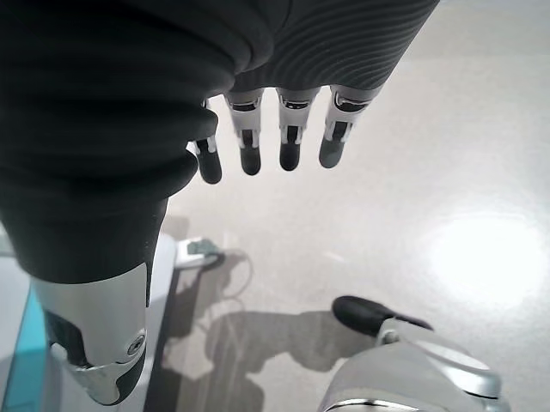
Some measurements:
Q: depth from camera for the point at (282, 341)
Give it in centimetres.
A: About 57 cm.
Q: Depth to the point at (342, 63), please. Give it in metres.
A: About 0.08 m.
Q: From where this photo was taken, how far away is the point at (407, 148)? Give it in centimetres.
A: About 53 cm.
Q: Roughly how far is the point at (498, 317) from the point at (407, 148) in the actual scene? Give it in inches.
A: About 13 in.
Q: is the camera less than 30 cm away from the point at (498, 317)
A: No.
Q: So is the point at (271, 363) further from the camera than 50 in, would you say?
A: No.
